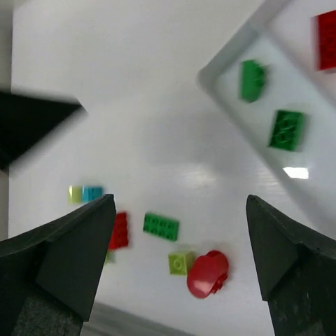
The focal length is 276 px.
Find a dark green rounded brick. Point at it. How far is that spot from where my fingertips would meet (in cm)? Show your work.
Where the fingertips would meet: pixel (179, 201), depth: about 14.9 cm
Dark green rounded brick: pixel (253, 79), depth: about 34.0 cm
Ahead = object depth - fingertip depth = 34.0 - 14.9 = 19.1 cm
Right of the fingertips: about 8.4 cm
Down from the fingertips: about -12.7 cm
Straight-line distance = sqrt(ahead^2 + right^2 + down^2) = sqrt(19.1^2 + 8.4^2 + (-12.7)^2) = 24.4 cm
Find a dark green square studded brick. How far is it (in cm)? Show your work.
Position in the image: (286, 129)
Edge pixels: (283, 149), (290, 111)
Size in the image = sqrt((290 - 283)^2 + (149 - 111)^2) = 39 px
Real size: about 4.5 cm
Depth = focal length * real size / size in the image = 276 * 4.5 / 39 = 31.8 cm
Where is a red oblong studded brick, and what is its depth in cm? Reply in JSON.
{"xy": [330, 38], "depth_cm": 29.7}
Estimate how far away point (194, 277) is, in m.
0.371
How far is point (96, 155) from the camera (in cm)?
53.4
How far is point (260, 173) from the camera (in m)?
0.360
